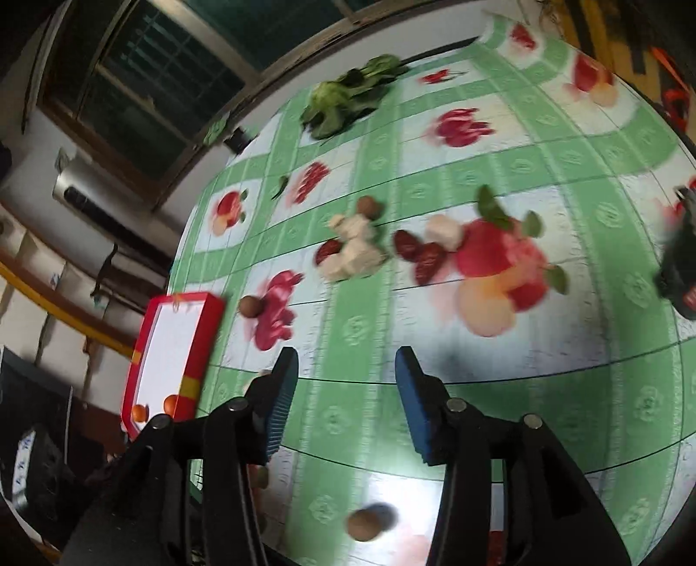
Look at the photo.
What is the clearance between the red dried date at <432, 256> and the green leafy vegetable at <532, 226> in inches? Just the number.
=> 2.3
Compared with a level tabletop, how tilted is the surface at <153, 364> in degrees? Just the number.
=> 5
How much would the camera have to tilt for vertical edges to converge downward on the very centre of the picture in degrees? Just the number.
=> 45
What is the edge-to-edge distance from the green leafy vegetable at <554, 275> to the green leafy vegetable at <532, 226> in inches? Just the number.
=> 1.0
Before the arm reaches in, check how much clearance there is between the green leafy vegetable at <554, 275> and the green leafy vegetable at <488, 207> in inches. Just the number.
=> 1.6
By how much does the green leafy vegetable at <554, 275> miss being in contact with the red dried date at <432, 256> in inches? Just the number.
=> 2.8
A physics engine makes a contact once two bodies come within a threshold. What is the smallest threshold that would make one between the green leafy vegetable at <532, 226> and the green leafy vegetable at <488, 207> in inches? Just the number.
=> 0.3
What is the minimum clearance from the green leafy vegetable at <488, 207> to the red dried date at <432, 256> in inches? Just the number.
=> 1.6
